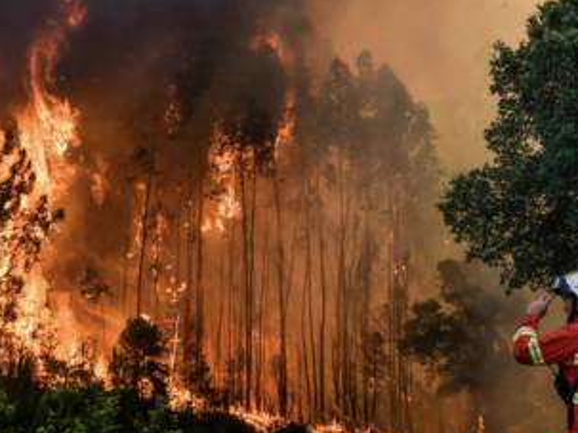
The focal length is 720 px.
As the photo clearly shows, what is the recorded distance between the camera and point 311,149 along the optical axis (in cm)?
6622

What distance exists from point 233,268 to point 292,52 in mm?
24730

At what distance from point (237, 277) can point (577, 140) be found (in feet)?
176

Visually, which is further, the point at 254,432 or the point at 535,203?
the point at 254,432

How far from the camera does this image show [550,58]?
53.7 ft

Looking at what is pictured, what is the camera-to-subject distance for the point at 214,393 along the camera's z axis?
46626mm

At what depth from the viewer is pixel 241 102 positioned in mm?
63824

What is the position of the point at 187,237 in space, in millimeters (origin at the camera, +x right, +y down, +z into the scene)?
(-8932, 1851, 63040)

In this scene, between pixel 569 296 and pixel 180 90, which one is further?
pixel 180 90

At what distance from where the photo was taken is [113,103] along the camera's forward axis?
6400cm

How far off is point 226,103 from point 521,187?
1861 inches

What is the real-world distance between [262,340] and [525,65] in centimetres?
4962

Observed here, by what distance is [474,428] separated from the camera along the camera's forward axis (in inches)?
2147

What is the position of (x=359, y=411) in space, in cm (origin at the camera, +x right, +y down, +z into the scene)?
(565, 1567, 5796)

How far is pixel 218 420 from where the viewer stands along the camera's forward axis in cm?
3395

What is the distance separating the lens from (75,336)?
53.8 m

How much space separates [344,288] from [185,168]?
57.3ft

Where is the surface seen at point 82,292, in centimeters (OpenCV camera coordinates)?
(-1487, 550, 5129)

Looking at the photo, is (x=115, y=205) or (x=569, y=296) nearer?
(x=569, y=296)

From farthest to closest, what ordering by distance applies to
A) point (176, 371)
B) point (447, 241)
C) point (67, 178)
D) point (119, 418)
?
1. point (447, 241)
2. point (67, 178)
3. point (176, 371)
4. point (119, 418)

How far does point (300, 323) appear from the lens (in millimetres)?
67817

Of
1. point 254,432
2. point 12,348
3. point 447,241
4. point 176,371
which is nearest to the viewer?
point 254,432

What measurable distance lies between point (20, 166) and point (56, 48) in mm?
28120
